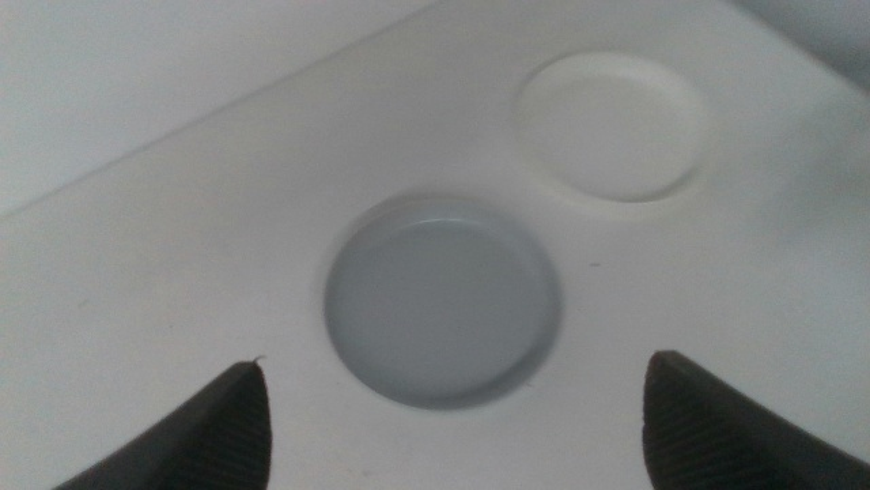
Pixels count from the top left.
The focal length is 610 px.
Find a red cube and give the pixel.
This image doesn't seem to have a red cube in it.
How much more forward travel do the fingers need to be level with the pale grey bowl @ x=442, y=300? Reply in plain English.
About 13.7 inches along the axis.
